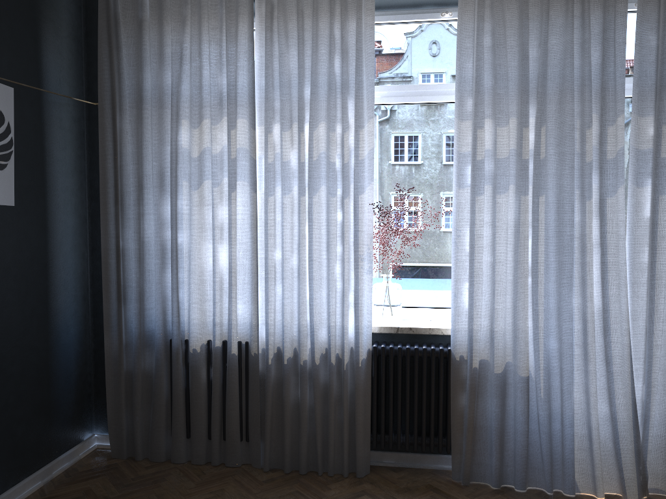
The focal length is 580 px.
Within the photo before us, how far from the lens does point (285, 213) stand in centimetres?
320

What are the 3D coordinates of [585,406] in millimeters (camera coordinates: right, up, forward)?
(1322, -774, 3018)

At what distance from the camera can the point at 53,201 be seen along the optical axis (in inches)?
129

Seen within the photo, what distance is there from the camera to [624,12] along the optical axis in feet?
9.60

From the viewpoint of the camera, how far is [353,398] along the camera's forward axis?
3.27 m

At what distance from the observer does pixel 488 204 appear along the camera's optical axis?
10.1ft

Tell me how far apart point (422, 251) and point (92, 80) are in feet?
7.50

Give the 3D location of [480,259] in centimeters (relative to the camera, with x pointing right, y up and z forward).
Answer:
(78, 0, 306)

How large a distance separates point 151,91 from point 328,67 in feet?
3.42

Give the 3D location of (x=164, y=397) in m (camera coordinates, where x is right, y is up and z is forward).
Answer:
(-1.00, -0.82, 3.42)

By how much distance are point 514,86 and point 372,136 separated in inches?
30.8

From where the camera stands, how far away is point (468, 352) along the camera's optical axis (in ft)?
10.2

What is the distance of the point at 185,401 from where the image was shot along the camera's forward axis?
343cm

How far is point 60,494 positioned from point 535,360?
2.61 m

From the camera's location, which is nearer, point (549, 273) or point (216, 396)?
point (549, 273)

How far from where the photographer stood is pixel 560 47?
2.97 meters

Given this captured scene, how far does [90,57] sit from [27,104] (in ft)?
2.17

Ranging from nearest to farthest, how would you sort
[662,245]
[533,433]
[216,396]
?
[662,245]
[533,433]
[216,396]

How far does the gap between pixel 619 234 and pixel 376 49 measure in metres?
1.75

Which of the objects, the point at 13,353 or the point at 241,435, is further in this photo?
the point at 241,435

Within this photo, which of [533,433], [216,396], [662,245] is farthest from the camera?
[216,396]

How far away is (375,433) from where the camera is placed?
3266mm
